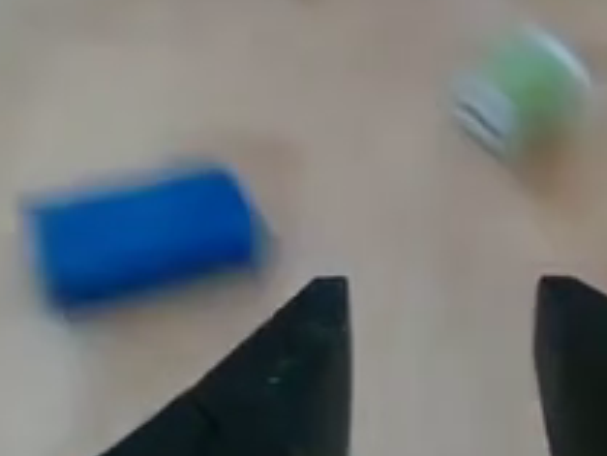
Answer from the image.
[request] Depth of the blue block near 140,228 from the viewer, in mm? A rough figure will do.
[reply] The range from the camera to the blue block near 140,228 is 272 mm.
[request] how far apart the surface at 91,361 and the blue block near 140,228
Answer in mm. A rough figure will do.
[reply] A string stretched from the surface at 91,361 to the blue block near 140,228 would measure 39 mm.
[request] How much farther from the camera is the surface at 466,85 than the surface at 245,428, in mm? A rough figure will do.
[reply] The depth gap between the surface at 245,428 and the farther surface at 466,85 is 257 mm.
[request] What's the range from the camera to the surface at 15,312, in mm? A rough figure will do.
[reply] The surface at 15,312 appears at a camera distance of 270 mm.
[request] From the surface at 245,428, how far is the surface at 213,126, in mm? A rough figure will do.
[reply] A string stretched from the surface at 245,428 to the surface at 213,126 would measure 267 mm.
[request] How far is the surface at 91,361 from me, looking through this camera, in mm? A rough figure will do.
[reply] From where the picture was taken, the surface at 91,361 is about 259 mm away.
